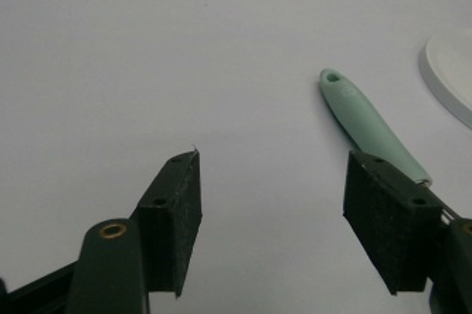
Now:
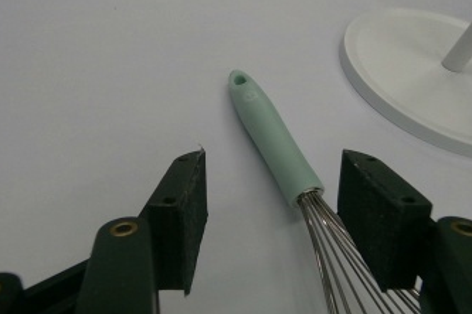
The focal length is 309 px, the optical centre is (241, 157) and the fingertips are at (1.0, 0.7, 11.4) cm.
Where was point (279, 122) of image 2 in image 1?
[379, 118]
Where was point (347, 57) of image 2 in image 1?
[431, 69]
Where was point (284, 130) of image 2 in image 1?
[385, 126]
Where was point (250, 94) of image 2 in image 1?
[348, 89]
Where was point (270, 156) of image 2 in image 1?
[370, 148]
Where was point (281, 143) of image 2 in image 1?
[384, 137]
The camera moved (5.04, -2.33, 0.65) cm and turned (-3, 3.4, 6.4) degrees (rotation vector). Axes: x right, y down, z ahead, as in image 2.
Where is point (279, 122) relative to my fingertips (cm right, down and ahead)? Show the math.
In image 1: (379, 118)
Lens distortion: small
Without the rotation = (379, 118) rotated by (3, -3.4, -6.4) degrees = (353, 89)
Disparity in x = 353 - 279 = 74 px
Pixels from centre = 353 - 241 = 112 px
Depth = (focal length × move right - pixels from centre × move ahead) / disparity = (309 × 5.04 - 112 × 0.65) / 74 = (1557.36 - 72.8) / 74 = 1484.56 / 74 = 20.1 cm
Right of the camera = (x - centre x) × depth / focal length = (279 - 241) × 20.1 / 309 = 2.5 cm
Down from the camera = (y - centre y) × depth / focal length = (122 - 157) × 20.1 / 309 = -2.3 cm
From the fingertips = (right, down, depth) - fingertips = (2.5, -2.3, 20.1) - (1.0, 0.7, 11.4) = (1.5, -3.0, 8.7) cm
Between the fingers? no
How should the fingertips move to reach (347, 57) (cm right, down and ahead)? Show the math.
In image 1: (431, 69)
Lens distortion: small
Without the rotation = (431, 69) rotated by (3, -3.4, -6.4) degrees = (398, 35)
Disparity in x = 398 - 347 = 51 px
Pixels from centre = 398 - 241 = 157 px
Depth = (focal length × move right - pixels from centre × move ahead) / disparity = (309 × 5.04 - 157 × 0.65) / 51 = (1557.36 - 102.05) / 51 = 1455.31 / 51 = 28.5 cm
Right of the camera ≈ 10.0 cm
Down from the camera ≈ -9.3 cm
From the fingertips = (right, down, depth) - fingertips = (10.0, -9.3, 28.5) - (1.0, 0.7, 11.4) = (9.0, -10.0, 17.1) cm
Between the fingers? no
